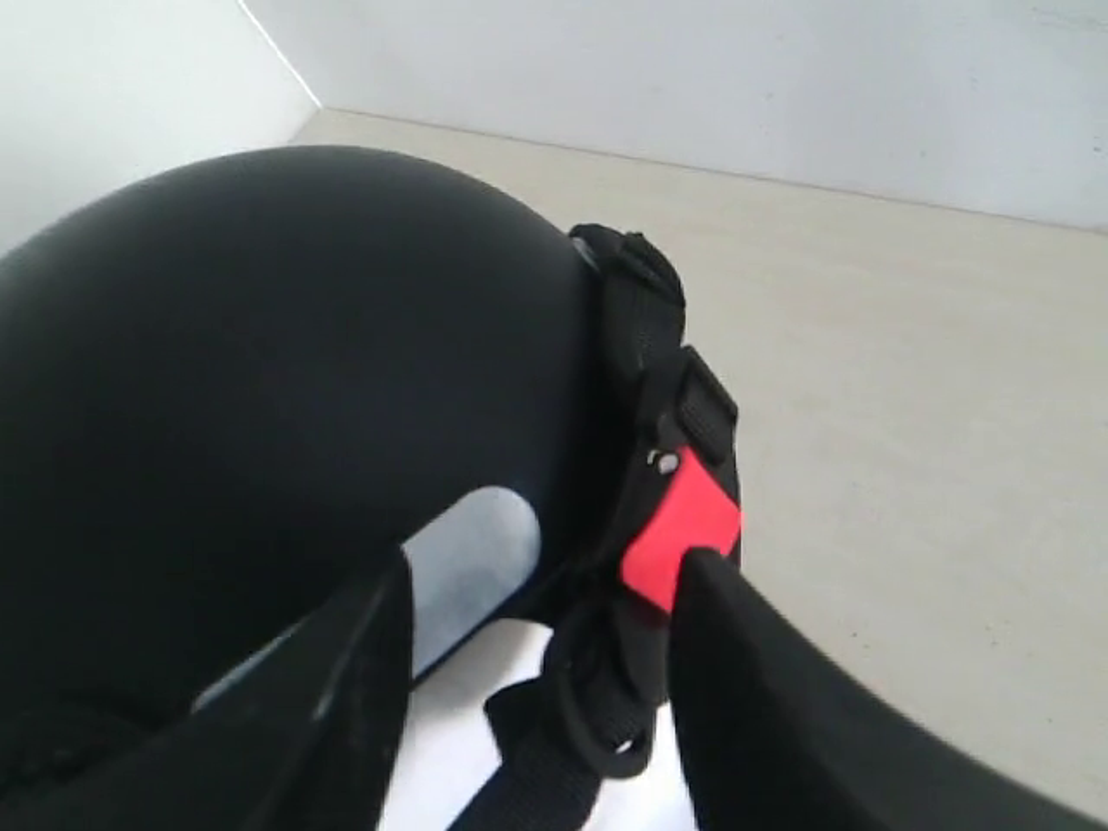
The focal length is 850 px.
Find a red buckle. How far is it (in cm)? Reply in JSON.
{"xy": [698, 515], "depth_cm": 15.8}
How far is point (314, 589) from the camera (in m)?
0.15
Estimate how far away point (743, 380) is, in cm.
54.7
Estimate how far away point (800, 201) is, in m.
0.60
